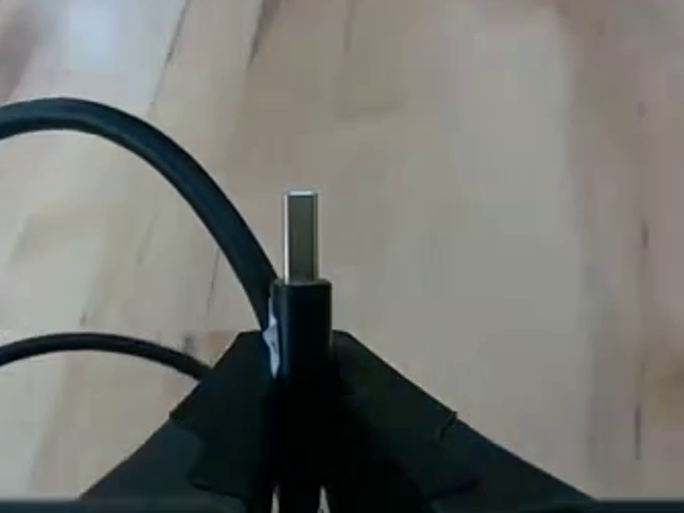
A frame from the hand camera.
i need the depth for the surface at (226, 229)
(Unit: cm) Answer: 11.2
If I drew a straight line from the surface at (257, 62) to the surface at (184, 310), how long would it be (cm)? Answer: 13.8
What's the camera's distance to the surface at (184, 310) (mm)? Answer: 244
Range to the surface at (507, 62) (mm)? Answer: 285
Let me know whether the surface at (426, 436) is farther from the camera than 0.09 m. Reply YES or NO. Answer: NO
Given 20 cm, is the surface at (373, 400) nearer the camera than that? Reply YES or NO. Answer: YES
